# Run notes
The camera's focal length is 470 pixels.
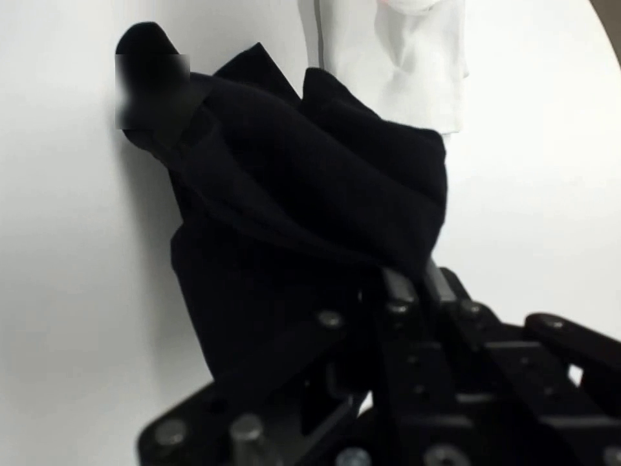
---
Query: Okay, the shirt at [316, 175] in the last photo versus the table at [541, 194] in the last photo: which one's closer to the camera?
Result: shirt
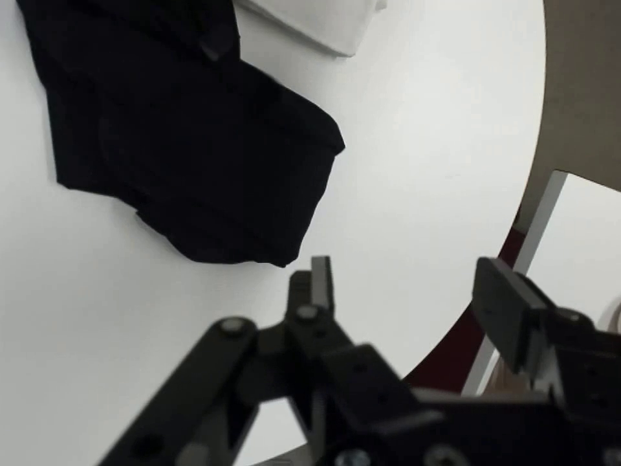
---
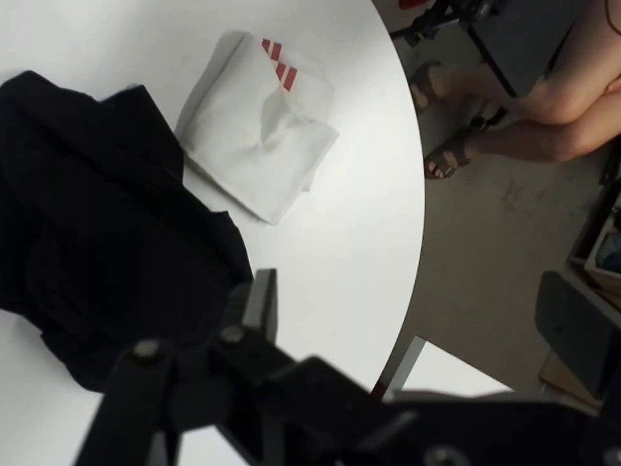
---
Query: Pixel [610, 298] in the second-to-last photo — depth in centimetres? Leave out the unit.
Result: 78.3
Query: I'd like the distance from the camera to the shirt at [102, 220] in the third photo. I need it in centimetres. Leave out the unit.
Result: 49.2
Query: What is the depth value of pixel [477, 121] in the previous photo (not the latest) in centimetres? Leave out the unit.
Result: 59.2
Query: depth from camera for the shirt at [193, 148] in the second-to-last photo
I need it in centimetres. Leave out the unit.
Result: 47.9
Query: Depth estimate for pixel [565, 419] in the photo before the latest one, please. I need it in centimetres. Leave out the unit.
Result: 8.5
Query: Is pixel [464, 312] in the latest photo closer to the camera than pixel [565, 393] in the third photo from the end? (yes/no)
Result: no
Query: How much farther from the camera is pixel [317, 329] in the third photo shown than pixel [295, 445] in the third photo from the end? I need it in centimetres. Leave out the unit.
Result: 55.7
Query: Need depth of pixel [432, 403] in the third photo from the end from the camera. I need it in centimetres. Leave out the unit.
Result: 8.7
